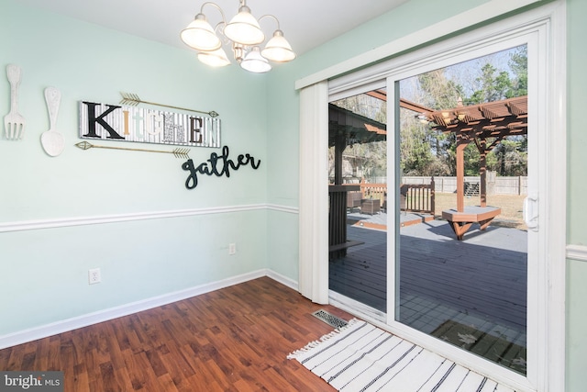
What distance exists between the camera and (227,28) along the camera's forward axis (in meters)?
1.26

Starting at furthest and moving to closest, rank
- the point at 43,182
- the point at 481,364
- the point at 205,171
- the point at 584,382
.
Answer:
the point at 205,171, the point at 43,182, the point at 481,364, the point at 584,382

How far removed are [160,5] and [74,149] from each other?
51.4 inches

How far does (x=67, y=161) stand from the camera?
225 cm

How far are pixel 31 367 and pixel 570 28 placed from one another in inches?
146

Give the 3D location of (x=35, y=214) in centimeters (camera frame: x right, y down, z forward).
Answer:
(-196, 14, 214)

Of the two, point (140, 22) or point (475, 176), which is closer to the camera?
point (475, 176)

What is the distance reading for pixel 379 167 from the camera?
2.41 m

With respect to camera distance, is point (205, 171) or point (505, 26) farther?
point (205, 171)

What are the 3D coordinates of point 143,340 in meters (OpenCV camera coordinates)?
(-1.14, 1.09, 2.15)

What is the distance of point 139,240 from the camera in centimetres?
262

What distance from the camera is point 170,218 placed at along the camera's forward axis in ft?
9.11

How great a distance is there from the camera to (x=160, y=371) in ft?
5.93

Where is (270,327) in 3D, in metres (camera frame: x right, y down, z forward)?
(-0.19, 1.08, 2.33)

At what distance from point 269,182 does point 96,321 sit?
2121 mm

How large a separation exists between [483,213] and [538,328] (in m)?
0.69

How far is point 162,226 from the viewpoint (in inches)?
108

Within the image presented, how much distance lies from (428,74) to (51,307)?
337 cm

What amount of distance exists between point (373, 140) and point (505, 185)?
1.04 m

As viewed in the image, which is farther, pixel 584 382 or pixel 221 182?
pixel 221 182

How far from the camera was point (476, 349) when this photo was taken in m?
1.86

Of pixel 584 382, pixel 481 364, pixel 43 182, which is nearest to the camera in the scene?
pixel 584 382

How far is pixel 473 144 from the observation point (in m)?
1.85
